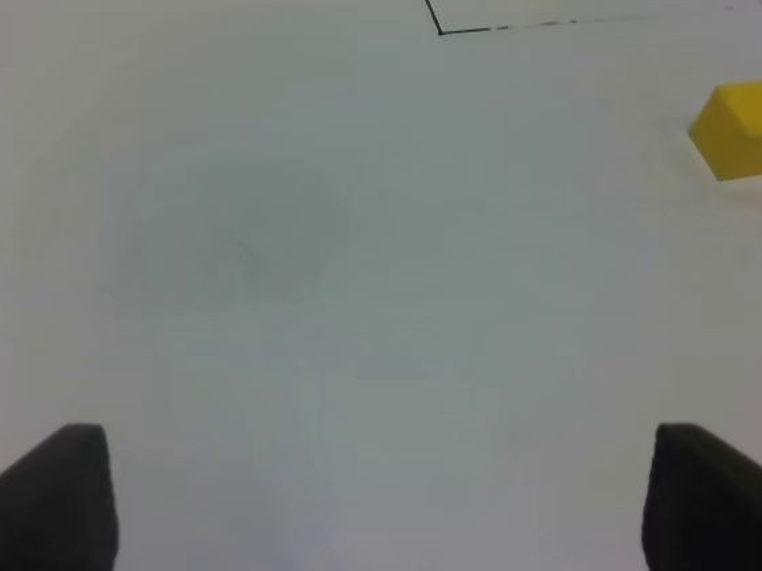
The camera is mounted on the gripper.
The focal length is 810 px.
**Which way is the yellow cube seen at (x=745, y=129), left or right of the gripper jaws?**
For the yellow cube seen at (x=745, y=129), it's right.

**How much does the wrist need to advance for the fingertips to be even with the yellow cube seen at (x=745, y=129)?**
32 cm or so.

